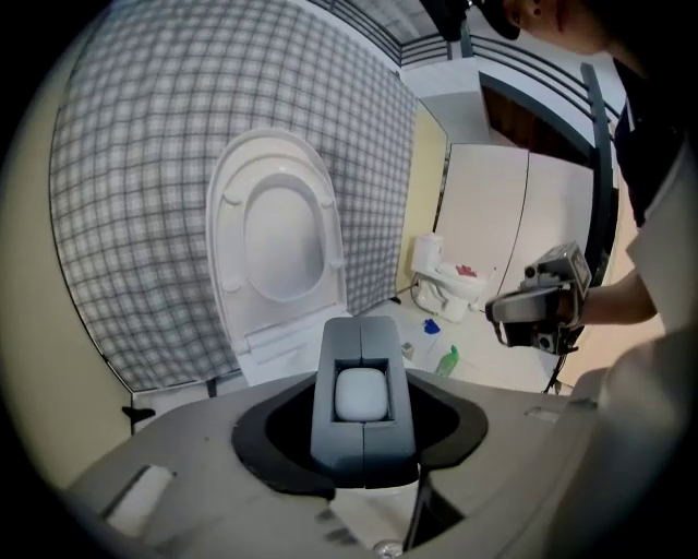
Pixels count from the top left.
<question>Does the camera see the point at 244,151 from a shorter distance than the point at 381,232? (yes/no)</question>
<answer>yes</answer>
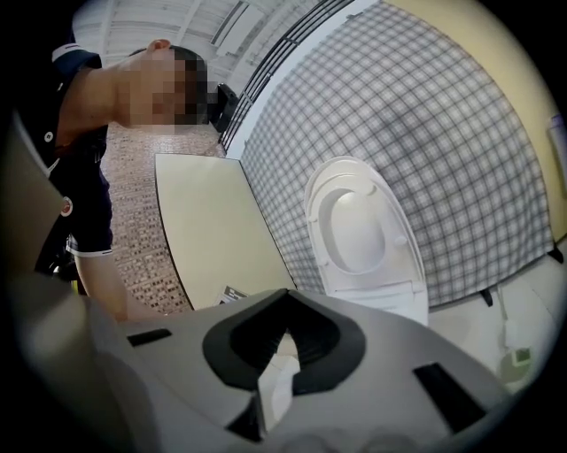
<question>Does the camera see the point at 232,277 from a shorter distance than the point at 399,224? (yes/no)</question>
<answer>no</answer>
